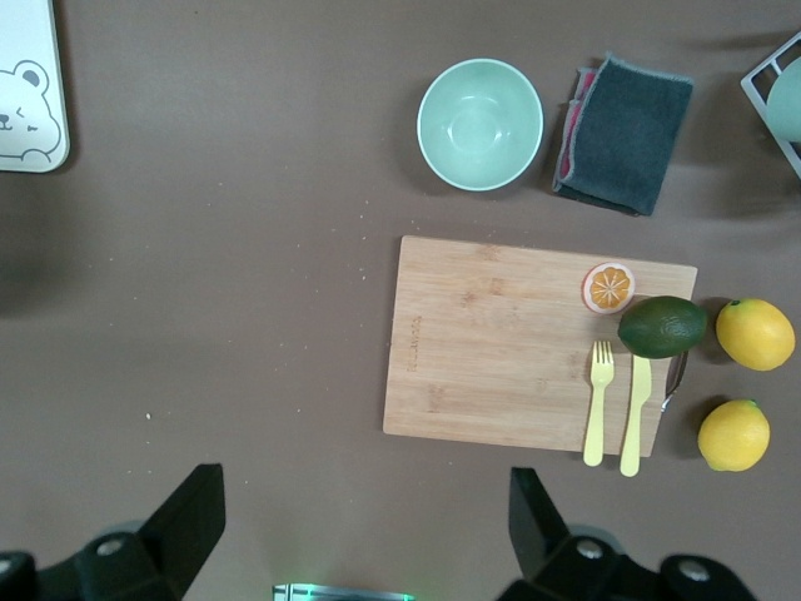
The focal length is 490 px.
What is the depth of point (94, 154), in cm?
52.4
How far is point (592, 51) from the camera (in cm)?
49.3
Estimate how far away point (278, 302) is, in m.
0.561
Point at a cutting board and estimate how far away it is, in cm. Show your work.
Location: (496, 331)
Endpoints: (529, 445), (549, 251)
Span in pixels = √((549 - 529)² + (445 - 251)²) = 195 px
True span ≈ 23.6 cm
Distance from the camera = focal length × true span / span in pixels = 490 × 23.6 / 195 = 59.3 cm
